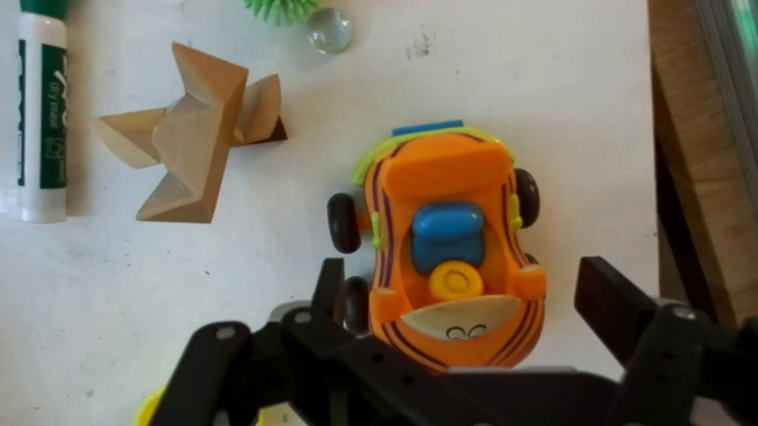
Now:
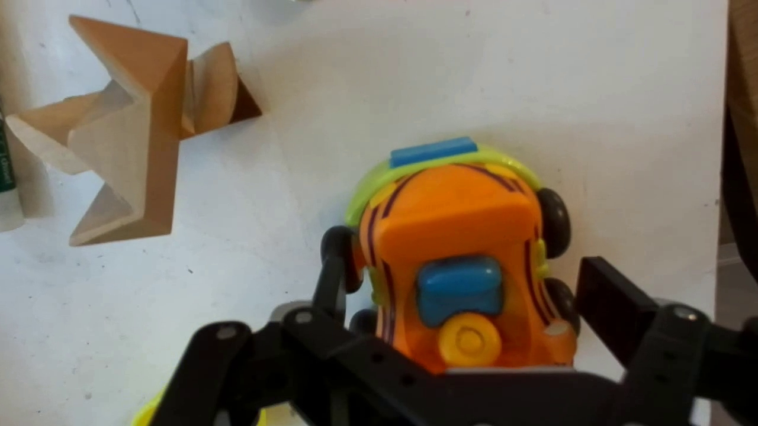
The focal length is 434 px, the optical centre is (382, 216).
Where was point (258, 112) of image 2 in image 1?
[285, 137]
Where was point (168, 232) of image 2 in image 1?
[209, 220]
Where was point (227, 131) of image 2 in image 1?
[258, 151]
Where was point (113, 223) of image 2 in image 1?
[175, 202]
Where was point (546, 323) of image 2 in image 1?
moved
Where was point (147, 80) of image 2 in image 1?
[221, 92]
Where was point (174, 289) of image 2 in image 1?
[190, 289]
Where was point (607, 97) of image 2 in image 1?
[563, 143]
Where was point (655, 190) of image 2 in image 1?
[603, 220]
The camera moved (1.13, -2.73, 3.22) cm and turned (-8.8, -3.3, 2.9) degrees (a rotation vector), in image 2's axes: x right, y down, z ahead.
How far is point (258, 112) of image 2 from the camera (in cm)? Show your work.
Same point in image 1: (285, 137)
Lens distortion: small
Without the rotation = (285, 137) rotated by (8.8, 3.3, -2.9) degrees = (302, 72)
Shift in x = 302 - 258 = 44 px
Pixels from centre = 302 - 382 = -80 px
Depth = (focal length × move right - pixels from centre × move ahead) / shift = (434 × 1.13 - (-80) × 3.22) / 44 = (490.42 - (-257.6)) / 44 = 748.02 / 44 = 17.0 cm
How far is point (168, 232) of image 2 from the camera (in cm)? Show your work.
Same point in image 1: (209, 220)
Lens distortion: small
Without the rotation = (209, 220) rotated by (8.8, 3.3, -2.9) degrees = (235, 162)
Shift in y = 162 - 232 = -70 px
Pixels from centre = 162 - 216 = -54 px
Depth = (focal length × move down - pixels from centre × move ahead) / shift = (434 × (-2.73) - (-54) × 3.22) / (-70) = (-1184.82 - (-173.88)) / (-70) = -1010.94 / (-70) = 14.4 cm
